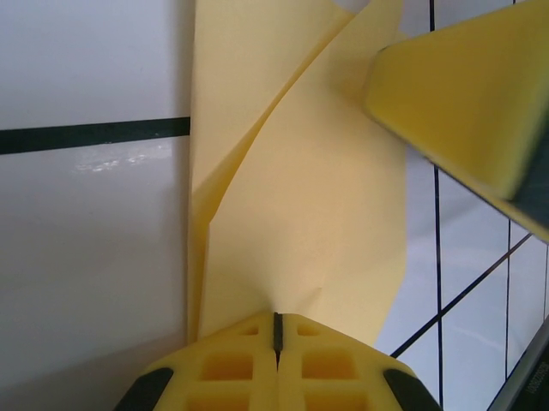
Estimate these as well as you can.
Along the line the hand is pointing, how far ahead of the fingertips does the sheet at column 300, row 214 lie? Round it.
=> 2 centimeters
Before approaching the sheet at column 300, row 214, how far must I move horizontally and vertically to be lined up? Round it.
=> 1 centimeter to the right / 3 centimeters up
